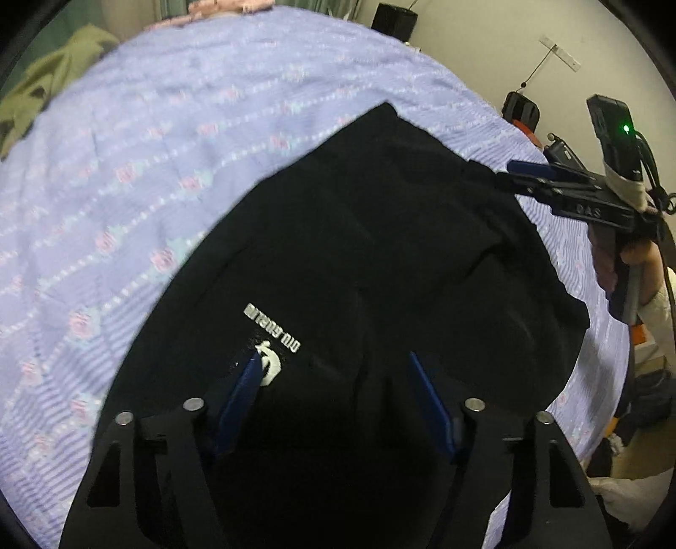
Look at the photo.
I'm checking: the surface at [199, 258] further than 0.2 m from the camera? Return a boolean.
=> false
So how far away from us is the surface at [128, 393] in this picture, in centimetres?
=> 11 cm
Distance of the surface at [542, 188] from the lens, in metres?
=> 0.15 m
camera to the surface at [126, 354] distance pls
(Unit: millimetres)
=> 113 mm
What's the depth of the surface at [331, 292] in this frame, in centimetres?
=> 15 cm
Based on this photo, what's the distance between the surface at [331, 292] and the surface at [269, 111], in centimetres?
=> 20 cm
